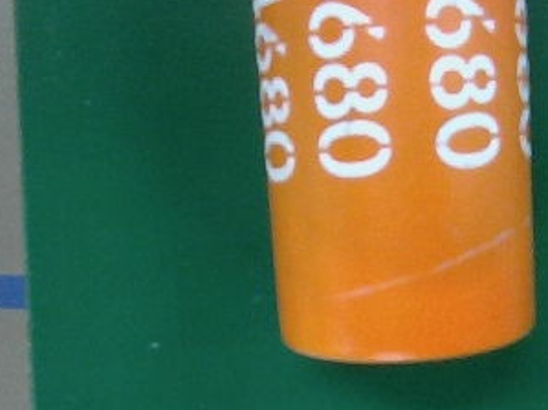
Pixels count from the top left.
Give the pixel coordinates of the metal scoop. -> no metal scoop in this image
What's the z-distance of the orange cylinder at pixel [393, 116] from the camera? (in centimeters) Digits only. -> 13.3
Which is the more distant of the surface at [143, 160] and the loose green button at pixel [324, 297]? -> not in frame
